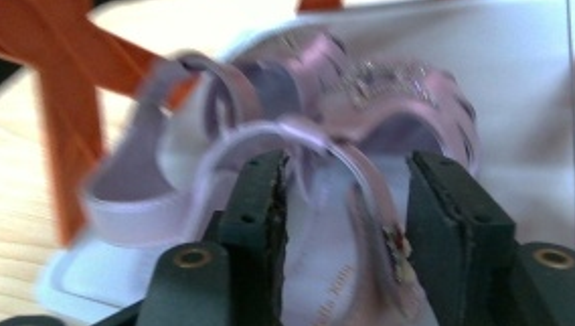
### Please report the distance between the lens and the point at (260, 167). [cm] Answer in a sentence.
Along the camera's viewing axis, the point at (260, 167) is 9.8 cm out.

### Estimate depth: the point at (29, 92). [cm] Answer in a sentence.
From where the picture was taken, the point at (29, 92) is about 44.4 cm away.

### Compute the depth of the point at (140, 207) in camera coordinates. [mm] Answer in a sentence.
The range from the camera to the point at (140, 207) is 140 mm.

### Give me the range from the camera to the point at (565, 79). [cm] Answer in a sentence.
Looking through the camera, the point at (565, 79) is about 19.7 cm away.

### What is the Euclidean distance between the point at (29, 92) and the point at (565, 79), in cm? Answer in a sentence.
The real-world distance between the point at (29, 92) and the point at (565, 79) is approximately 45.7 cm.

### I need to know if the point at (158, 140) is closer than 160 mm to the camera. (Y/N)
N

